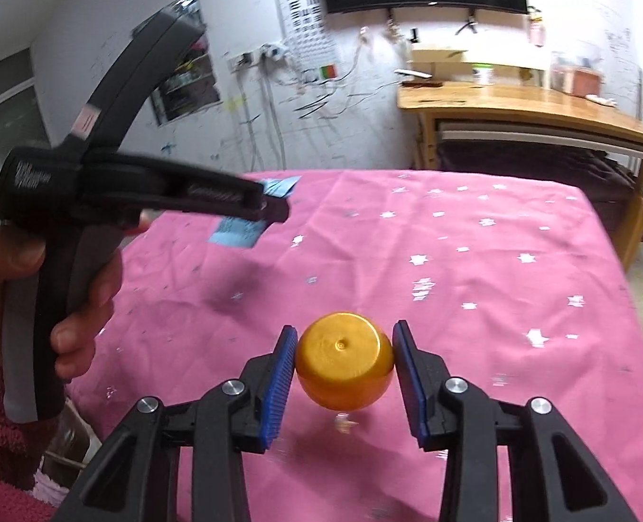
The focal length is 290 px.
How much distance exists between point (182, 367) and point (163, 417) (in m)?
0.132

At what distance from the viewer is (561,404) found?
0.103 metres

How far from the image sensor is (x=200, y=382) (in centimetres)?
17.1

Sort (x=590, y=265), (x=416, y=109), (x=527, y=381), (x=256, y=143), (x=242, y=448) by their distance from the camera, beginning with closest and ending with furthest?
(x=242, y=448) < (x=527, y=381) < (x=590, y=265) < (x=416, y=109) < (x=256, y=143)

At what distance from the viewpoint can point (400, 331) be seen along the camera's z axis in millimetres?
109

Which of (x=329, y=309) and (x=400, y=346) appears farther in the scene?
(x=329, y=309)

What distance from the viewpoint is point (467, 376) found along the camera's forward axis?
0.450ft

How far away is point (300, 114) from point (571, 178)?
1.325 m

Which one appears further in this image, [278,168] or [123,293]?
[278,168]

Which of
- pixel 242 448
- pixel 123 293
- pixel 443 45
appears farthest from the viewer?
pixel 443 45

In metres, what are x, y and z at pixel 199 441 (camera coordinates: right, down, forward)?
(-0.031, 0.044, 0.057)

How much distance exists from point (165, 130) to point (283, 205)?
197.7 centimetres

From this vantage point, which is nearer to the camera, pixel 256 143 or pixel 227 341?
pixel 227 341

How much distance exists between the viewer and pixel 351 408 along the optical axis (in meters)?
0.106

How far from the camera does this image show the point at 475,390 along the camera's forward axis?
69 mm

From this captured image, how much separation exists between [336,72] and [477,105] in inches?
33.84

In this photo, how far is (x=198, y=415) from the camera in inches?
2.60

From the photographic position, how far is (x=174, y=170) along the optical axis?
98mm

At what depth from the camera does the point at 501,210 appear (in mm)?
242

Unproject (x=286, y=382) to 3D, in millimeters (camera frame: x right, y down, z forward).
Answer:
(-13, 44, 100)

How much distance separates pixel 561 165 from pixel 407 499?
124.9 cm

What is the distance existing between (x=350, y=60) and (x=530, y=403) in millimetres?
1520

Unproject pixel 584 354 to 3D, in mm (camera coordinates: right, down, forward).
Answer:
(159, 58, 116)
